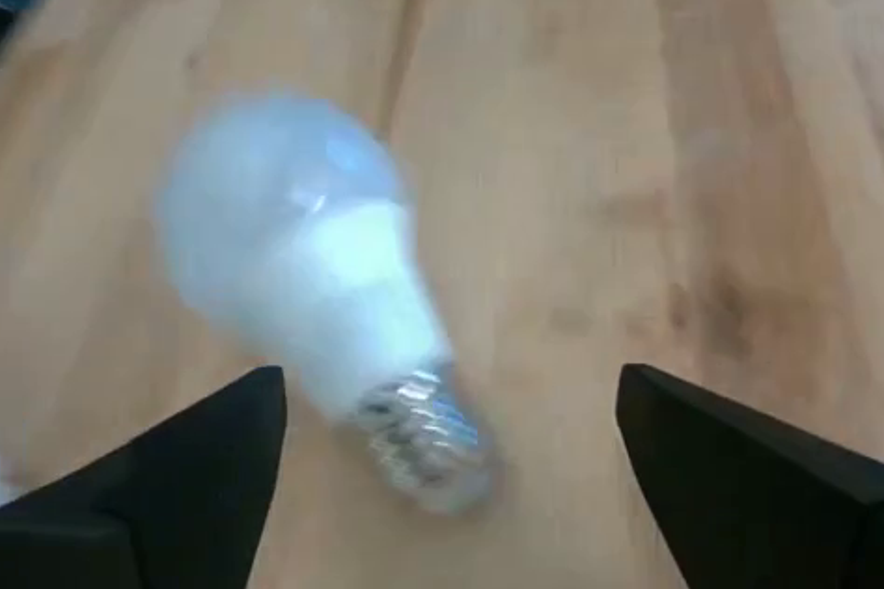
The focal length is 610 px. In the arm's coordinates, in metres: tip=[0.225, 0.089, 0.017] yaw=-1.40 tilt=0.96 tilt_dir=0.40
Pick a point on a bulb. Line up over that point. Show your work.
Bulb: at (353, 330)
Going straight down, the gripper lands at: (486, 438)
Gap right in the picture ≈ -0.022 m
Gap up in the picture ≈ 0.017 m
Picture right, in the arm's axes = (cos(yaw), sin(yaw)) = (cos(-1.40), sin(-1.40)) = (0.170, -0.985)
Picture up, in the arm's axes = (-sin(yaw), cos(yaw)) = (0.985, 0.170)
Move = gap right × picture right + gap up × picture up = -0.022 × (0.170, -0.985) + 0.017 × (0.985, 0.170) = (0.013, 0.025) m
Target = tip + move = (0.225, 0.089) + (0.013, 0.025) = (0.238, 0.114) m
Distance to move = √(0.013² + 0.025²) = 0.028 m
Lined up before moving (within 0.02 m)? 0.028 ≥ 0.02, so no
